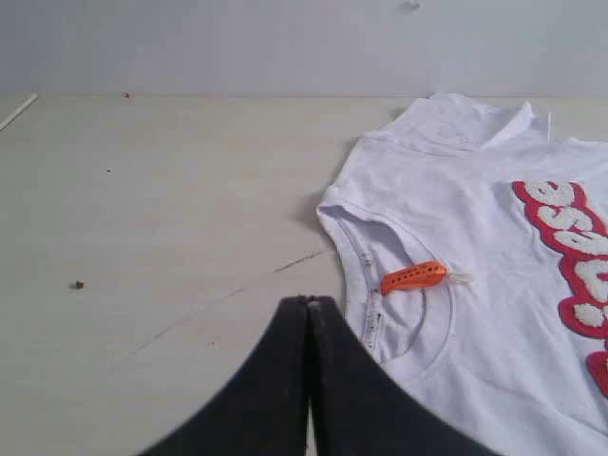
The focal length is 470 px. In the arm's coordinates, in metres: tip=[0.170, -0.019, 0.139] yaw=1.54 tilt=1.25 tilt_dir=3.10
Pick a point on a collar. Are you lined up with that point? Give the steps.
Collar: at (369, 275)
Spot straight below the gripper: below the image
Offset right in the image ≈ 0.058 m
Offset up in the image ≈ 0.185 m
Image right, in the arm's axes = (cos(yaw), sin(yaw)) = (cos(1.54), sin(1.54)) = (0.031, 1.000)
Image up, in the arm's axes = (-sin(yaw), cos(yaw)) = (-1.000, 0.031)
Move = offset right × image right + offset up × image up = 0.058 × (0.031, 1.000) + 0.185 × (-1.000, 0.031) = (-0.183, 0.064) m
Goal = tip + move = (0.170, -0.019) + (-0.183, 0.064) = (-0.013, 0.045) m
Distance to move = √((-0.183)² + 0.064²) = 0.194 m
Lined up (within 0.02 m)? 0.194 ≥ 0.02, so no
